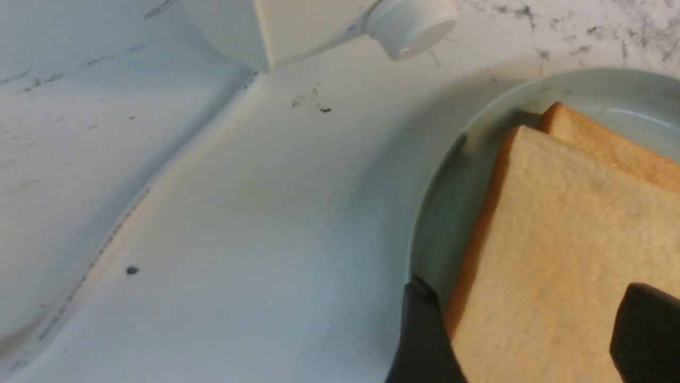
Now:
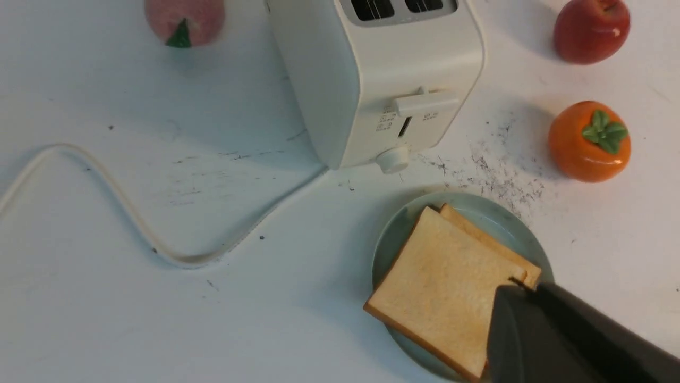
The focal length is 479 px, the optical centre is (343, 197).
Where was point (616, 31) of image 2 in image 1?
out of view
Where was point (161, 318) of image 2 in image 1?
out of view
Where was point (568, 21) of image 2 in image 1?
out of view
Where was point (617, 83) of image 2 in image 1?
out of view
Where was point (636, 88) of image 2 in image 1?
out of view
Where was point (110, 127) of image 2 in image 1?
out of view
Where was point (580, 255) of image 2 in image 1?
out of view
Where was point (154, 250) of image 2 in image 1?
out of view
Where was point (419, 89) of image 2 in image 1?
out of view
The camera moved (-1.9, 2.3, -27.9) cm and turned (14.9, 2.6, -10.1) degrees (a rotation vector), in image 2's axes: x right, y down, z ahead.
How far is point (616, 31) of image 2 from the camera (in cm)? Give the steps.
Same point in image 1: out of view, so can't triangulate
Estimated depth ~ 54.8 cm
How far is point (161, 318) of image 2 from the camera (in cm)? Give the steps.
Same point in image 1: out of view, so can't triangulate
Estimated depth ~ 40.7 cm
